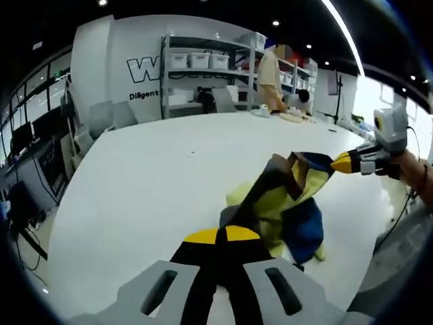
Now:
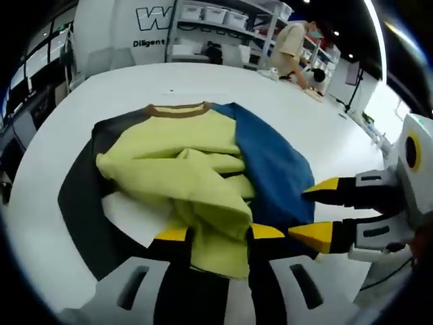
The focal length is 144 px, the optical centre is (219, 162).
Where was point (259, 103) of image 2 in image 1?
[262, 149]
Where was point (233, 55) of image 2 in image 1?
[223, 98]
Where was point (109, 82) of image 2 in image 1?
[129, 143]
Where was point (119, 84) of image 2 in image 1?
[140, 146]
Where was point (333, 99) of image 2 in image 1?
[321, 114]
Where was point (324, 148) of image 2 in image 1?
hidden
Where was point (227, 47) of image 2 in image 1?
[217, 91]
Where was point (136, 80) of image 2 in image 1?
[154, 141]
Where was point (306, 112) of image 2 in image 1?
[300, 142]
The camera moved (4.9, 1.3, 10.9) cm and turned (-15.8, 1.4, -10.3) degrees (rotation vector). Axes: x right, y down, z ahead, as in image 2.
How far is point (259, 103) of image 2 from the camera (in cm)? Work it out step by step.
Match in image 1: (262, 149)
Lens distortion: too large to triangulate
Estimated depth ≈ 38.8 cm
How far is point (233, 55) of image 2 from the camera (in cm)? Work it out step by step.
Match in image 1: (223, 98)
Lens distortion: too large to triangulate
Estimated depth ≈ 140.3 cm
